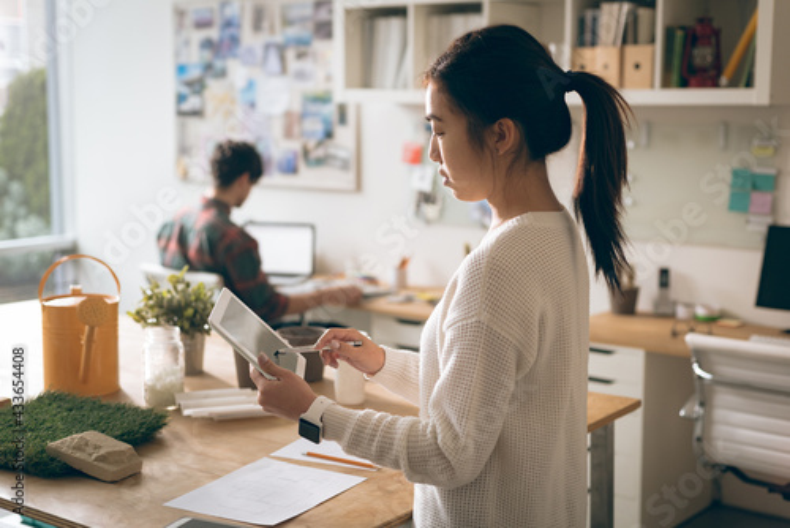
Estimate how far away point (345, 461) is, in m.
1.767
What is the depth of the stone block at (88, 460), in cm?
166.7
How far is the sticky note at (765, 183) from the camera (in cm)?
349.2
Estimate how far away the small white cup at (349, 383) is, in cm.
209.3
